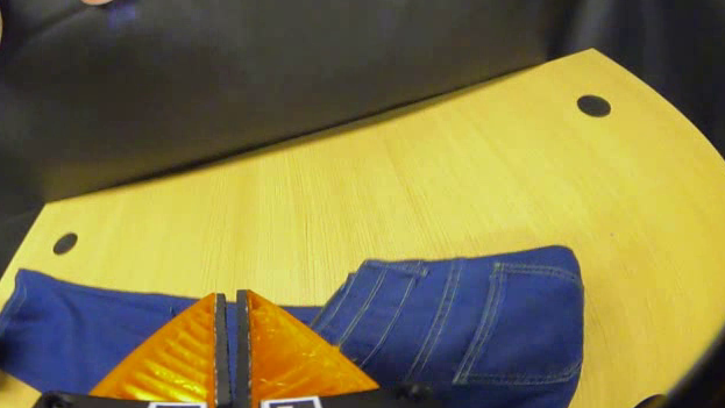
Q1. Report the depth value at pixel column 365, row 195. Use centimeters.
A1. 46.7 cm or so.

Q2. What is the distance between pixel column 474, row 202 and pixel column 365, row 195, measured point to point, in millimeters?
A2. About 134 mm apart.

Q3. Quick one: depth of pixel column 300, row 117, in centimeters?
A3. Maybe 53.1 cm.

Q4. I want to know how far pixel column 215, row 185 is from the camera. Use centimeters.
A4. That's 53.4 cm.

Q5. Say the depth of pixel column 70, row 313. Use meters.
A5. The depth is 0.381 m.

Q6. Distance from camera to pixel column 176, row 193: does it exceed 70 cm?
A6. nope

